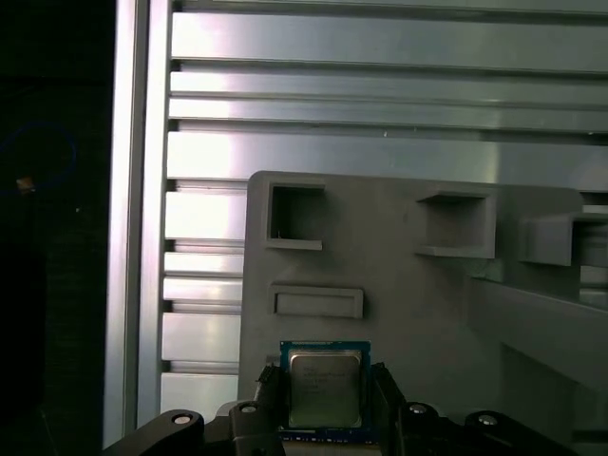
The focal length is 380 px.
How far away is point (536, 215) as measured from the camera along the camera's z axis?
242 millimetres

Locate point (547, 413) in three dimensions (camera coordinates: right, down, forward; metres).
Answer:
(0.158, 0.118, 0.241)

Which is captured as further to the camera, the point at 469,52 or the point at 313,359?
the point at 469,52

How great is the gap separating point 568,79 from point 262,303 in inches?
9.95

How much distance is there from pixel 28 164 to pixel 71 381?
65.5 cm

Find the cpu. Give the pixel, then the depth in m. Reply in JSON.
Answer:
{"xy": [325, 388], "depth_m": 0.147}

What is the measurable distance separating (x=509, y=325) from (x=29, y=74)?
1.393 metres

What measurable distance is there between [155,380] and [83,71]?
1.169m

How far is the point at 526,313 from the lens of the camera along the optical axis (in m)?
0.176

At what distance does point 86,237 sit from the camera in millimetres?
1100

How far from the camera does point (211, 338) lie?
24.6 centimetres

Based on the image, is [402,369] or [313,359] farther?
[402,369]

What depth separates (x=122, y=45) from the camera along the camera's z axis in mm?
246

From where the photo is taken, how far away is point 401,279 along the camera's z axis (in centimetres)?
24.0

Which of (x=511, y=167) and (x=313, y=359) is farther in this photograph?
(x=511, y=167)

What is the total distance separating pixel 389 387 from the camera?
13.3 cm

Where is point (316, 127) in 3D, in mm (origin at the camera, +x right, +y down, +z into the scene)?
(8, -70, 249)

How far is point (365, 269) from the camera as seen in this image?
0.240 m
